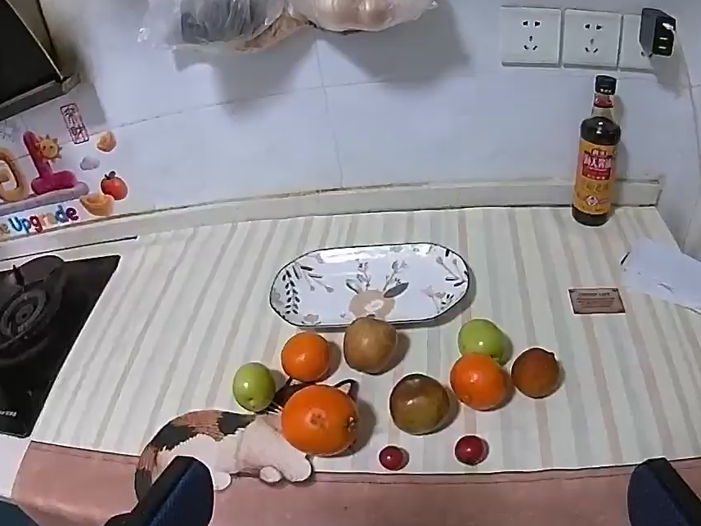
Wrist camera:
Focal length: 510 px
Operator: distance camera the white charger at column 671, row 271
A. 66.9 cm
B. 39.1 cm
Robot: A. 66.9 cm
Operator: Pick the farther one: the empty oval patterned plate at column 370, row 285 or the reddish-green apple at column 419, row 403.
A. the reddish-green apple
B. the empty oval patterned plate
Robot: B. the empty oval patterned plate
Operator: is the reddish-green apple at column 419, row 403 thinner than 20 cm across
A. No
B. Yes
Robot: B. Yes
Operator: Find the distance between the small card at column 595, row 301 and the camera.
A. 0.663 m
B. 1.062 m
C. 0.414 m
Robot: A. 0.663 m
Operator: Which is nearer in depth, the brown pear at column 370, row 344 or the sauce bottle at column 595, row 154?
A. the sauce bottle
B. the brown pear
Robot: B. the brown pear
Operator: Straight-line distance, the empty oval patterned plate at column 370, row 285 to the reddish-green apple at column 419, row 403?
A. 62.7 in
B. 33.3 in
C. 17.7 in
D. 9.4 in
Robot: D. 9.4 in
